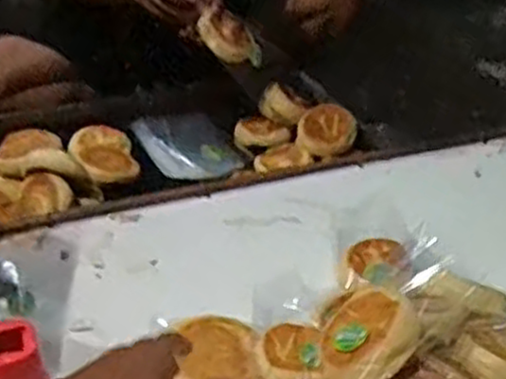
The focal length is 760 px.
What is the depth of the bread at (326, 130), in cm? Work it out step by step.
Edges: (296, 131), (357, 130)
True size ≈ 11.0 cm
Apparent size = sqrt((357 - 296)^2 + (131 - 130)^2) = 61 px
Depth = focal length * true size / apparent size = 760 * 11.0 / 61 = 137.0 cm
